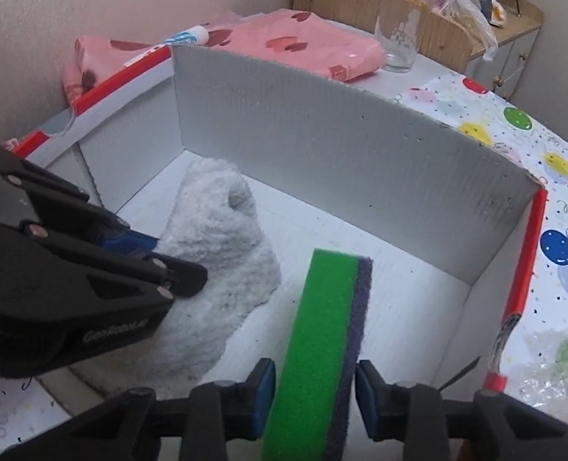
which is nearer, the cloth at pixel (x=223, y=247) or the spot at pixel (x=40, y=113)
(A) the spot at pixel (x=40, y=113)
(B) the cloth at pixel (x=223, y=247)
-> B
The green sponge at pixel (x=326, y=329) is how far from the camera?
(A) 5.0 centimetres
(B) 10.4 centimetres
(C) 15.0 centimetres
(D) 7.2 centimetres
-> C
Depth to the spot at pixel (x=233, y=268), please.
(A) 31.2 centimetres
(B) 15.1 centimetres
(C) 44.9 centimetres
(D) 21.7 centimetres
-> D
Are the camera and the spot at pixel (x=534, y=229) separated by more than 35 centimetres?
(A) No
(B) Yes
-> A
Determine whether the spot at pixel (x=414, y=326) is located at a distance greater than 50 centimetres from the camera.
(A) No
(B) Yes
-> A
